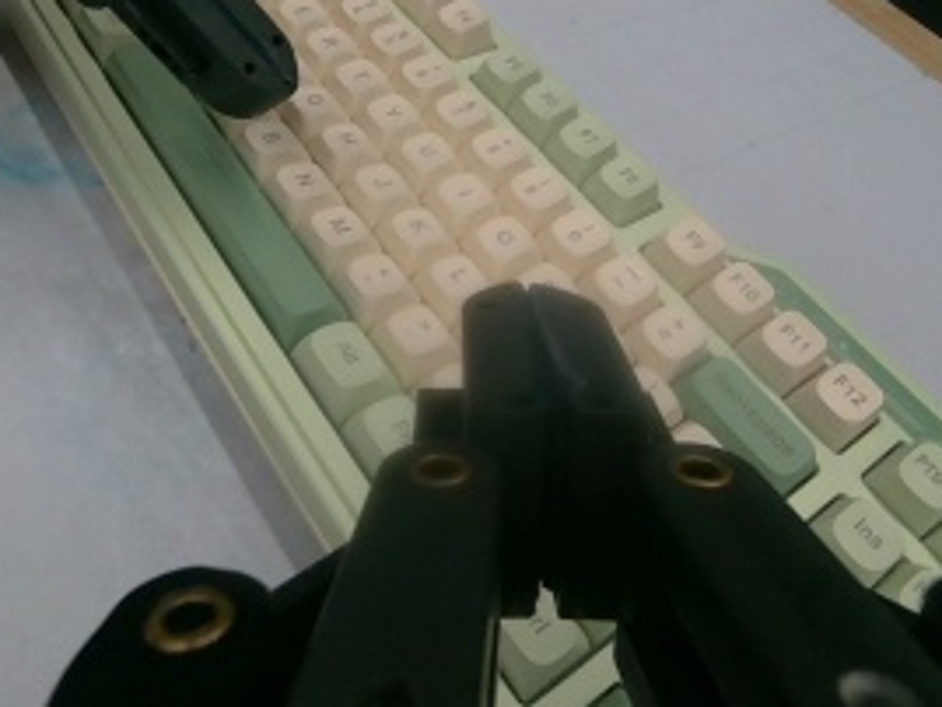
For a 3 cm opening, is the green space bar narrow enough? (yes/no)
Yes
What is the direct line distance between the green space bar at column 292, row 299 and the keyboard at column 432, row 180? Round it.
6 cm
